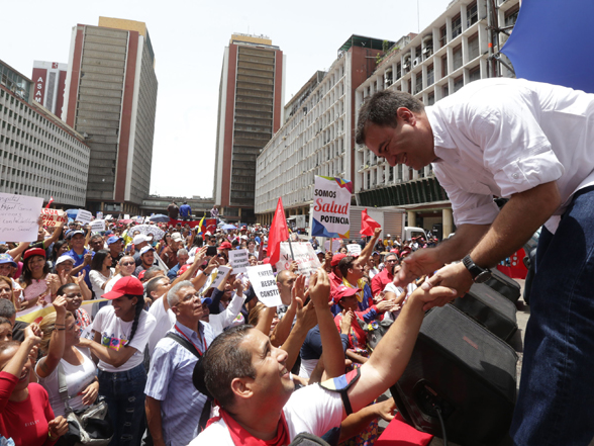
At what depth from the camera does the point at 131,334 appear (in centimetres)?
348

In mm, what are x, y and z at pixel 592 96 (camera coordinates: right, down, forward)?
(1252, -535, 1486)

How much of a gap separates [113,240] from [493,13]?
9.73 meters

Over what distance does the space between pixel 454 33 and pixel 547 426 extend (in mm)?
35947

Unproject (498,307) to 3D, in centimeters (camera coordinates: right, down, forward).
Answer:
(235, 99, 409)

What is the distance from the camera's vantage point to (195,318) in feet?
10.7

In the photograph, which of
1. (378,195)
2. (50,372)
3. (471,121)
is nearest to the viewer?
(471,121)

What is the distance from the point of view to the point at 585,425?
1.18 metres

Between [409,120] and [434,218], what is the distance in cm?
3388

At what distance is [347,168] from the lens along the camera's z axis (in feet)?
145

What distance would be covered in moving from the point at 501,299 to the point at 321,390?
12.7ft

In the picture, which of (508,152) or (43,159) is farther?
(43,159)

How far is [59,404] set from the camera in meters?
2.93

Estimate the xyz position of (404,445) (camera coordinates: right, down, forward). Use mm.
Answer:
(564, 1165, 1838)

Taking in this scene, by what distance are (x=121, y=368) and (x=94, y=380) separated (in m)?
0.24

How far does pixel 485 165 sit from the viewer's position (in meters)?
1.48

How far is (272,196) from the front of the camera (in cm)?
7975

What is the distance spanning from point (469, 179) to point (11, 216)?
693 cm

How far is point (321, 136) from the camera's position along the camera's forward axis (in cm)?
5297

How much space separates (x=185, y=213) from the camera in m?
15.7

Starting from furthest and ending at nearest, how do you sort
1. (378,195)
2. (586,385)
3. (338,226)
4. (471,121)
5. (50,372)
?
(378,195), (338,226), (50,372), (471,121), (586,385)

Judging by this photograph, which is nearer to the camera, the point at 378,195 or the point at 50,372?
the point at 50,372

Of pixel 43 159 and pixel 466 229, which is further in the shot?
pixel 43 159
